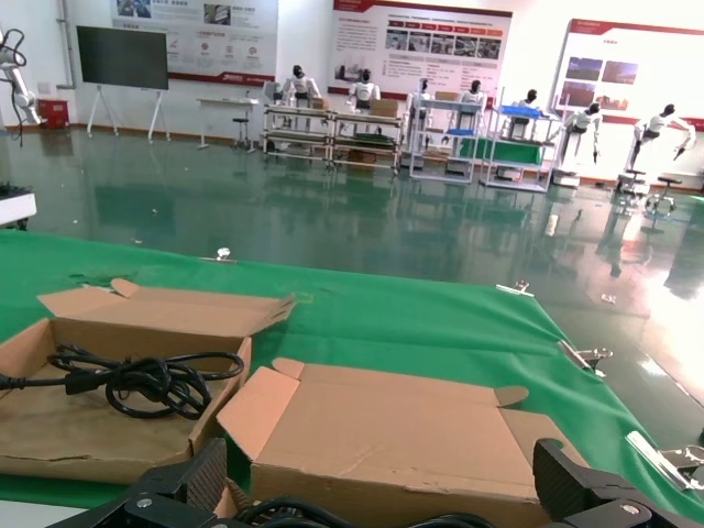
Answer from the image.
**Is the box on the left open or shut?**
Open

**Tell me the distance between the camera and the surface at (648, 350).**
2.3 meters

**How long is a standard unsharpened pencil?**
About 19 cm

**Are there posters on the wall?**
Yes

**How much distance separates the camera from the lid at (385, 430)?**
0.4 meters

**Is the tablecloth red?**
No, it's green

